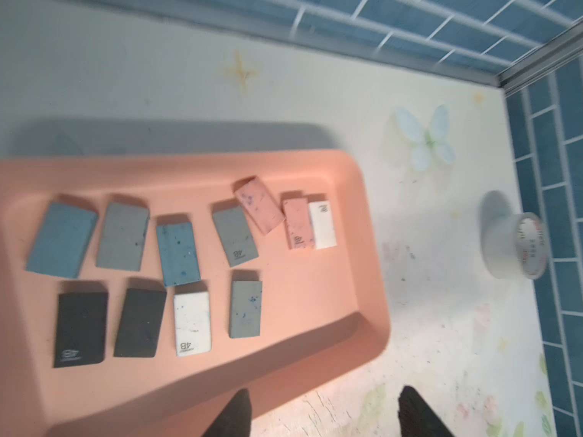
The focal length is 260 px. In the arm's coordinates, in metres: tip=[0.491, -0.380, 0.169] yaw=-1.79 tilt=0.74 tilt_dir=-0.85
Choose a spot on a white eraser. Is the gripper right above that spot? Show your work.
White eraser: pixel (189, 303)
Where the gripper would land: (246, 327)
Gap right in the picture: about -0.043 m
Gap up in the picture: about 0.020 m
Picture right, in the arm's axes = (cos(yaw), sin(yaw)) = (cos(-1.79), sin(-1.79)) = (-0.217, -0.976)
Picture up, in the arm's axes = (-sin(yaw), cos(yaw)) = (0.976, -0.217)
Move = gap right * picture right + gap up * picture up = -0.043 * (-0.217, -0.976) + 0.020 * (0.976, -0.217) = (0.029, 0.038) m
Goal = tip + move = (0.491, -0.380) + (0.029, 0.038) = (0.520, -0.342) m
Distance to move = sqrt(0.029^2 + 0.038^2) = 0.048 m
Lined up (within 0.02 m)? 0.048 >= 0.02, so no
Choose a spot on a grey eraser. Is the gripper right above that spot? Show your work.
Grey eraser: pixel (245, 314)
Where the gripper would land: (246, 327)
Gap right in the picture: about -0.001 m
Gap up in the picture: about 0.010 m
Picture right, in the arm's axes = (cos(yaw), sin(yaw)) = (cos(-1.79), sin(-1.79)) = (-0.217, -0.976)
Picture up, in the arm's axes = (-sin(yaw), cos(yaw)) = (0.976, -0.217)
Move = gap right * picture right + gap up * picture up = -0.001 * (-0.217, -0.976) + 0.010 * (0.976, -0.217) = (0.010, -0.001) m
Goal = tip + move = (0.491, -0.380) + (0.010, -0.001) = (0.501, -0.381) m
Distance to move = sqrt(0.010^2 + (-0.001)^2) = 0.010 m
Lined up (within 0.02 m)? 0.010 < 0.02, so yes
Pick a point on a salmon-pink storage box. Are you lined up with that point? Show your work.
Salmon-pink storage box: pixel (123, 406)
Where the gripper would land: (246, 327)
Gap right in the picture: about -0.082 m
Gap up in the picture: about -0.047 m
Picture right, in the arm's axes = (cos(yaw), sin(yaw)) = (cos(-1.79), sin(-1.79)) = (-0.217, -0.976)
Picture up, in the arm's axes = (-sin(yaw), cos(yaw)) = (0.976, -0.217)
Move = gap right * picture right + gap up * picture up = -0.082 * (-0.217, -0.976) + (-0.047) * (0.976, -0.217) = (-0.028, 0.090) m
Goal = tip + move = (0.491, -0.380) + (-0.028, 0.090) = (0.463, -0.290) m
Distance to move = sqrt((-0.028)^2 + 0.090^2) = 0.094 m
Lined up (within 0.02 m)? 0.094 >= 0.02, so no
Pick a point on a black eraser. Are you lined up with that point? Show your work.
Black eraser: pixel (82, 308)
Where the gripper would land: (246, 327)
Gap right in the picture: about -0.107 m
Gap up in the picture: about 0.020 m
Picture right, in the arm's axes = (cos(yaw), sin(yaw)) = (cos(-1.79), sin(-1.79)) = (-0.217, -0.976)
Picture up, in the arm's axes = (-sin(yaw), cos(yaw)) = (0.976, -0.217)
Move = gap right * picture right + gap up * picture up = -0.107 * (-0.217, -0.976) + 0.020 * (0.976, -0.217) = (0.043, 0.100) m
Goal = tip + move = (0.491, -0.380) + (0.043, 0.100) = (0.534, -0.280) m
Distance to move = sqrt(0.043^2 + 0.100^2) = 0.109 m
Lined up (within 0.02 m)? 0.109 >= 0.02, so no
